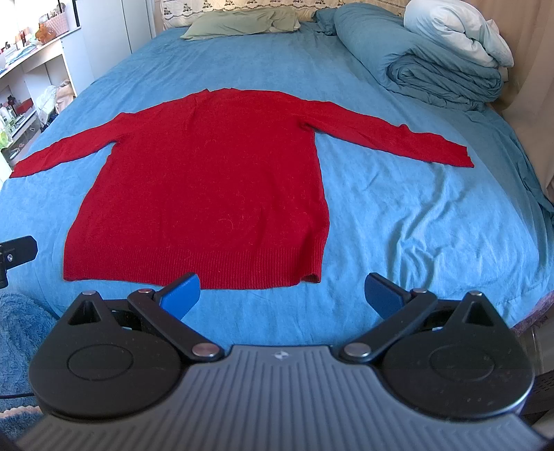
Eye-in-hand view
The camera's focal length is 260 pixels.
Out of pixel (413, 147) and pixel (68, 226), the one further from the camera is pixel (413, 147).
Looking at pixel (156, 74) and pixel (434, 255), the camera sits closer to pixel (434, 255).
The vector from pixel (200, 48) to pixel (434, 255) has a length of 1241 millimetres.
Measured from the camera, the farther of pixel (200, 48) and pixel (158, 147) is pixel (200, 48).
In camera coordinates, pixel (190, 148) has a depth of 477 millimetres.
